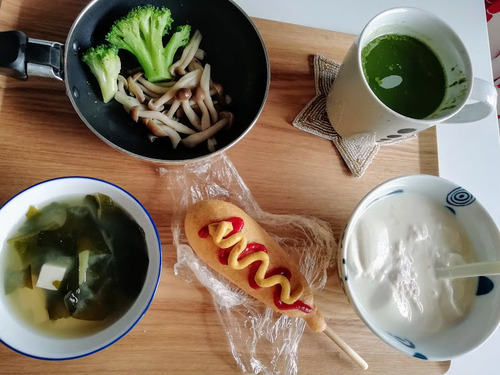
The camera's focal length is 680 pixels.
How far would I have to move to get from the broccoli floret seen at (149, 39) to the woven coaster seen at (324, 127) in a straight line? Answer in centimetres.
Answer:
14.8 cm.
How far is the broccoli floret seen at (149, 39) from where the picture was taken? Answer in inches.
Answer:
19.5 in.
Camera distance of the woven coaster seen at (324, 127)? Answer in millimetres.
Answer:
526 mm.
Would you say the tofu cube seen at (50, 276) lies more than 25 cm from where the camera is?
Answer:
Yes.
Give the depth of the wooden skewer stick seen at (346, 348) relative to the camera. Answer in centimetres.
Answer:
47.9 cm.
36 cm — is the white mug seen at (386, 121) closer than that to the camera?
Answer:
No.
